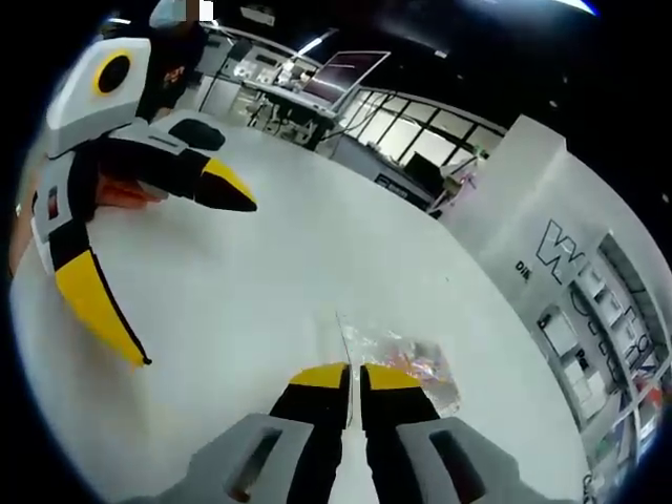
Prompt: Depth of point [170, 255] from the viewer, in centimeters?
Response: 12.6

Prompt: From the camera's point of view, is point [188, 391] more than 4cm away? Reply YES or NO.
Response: YES

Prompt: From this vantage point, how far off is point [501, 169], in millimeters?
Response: 2027

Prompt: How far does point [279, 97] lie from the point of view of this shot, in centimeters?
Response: 41.4

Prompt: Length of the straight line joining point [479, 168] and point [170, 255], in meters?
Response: 3.019

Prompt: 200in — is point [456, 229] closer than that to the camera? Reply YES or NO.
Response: YES

